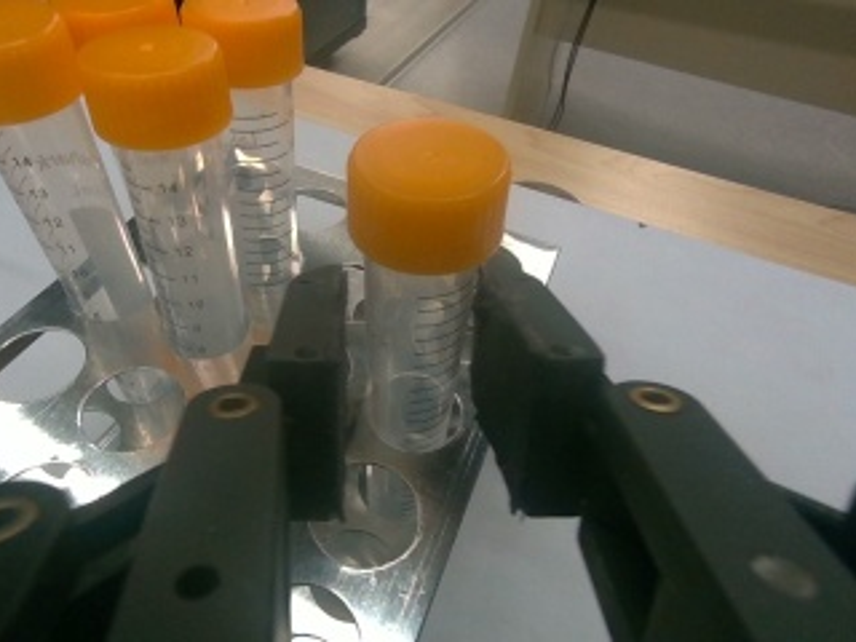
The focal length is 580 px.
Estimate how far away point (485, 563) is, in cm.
16.7
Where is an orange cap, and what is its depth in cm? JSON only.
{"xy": [429, 167], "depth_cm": 6.6}
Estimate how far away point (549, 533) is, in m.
0.174
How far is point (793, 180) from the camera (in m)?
1.648
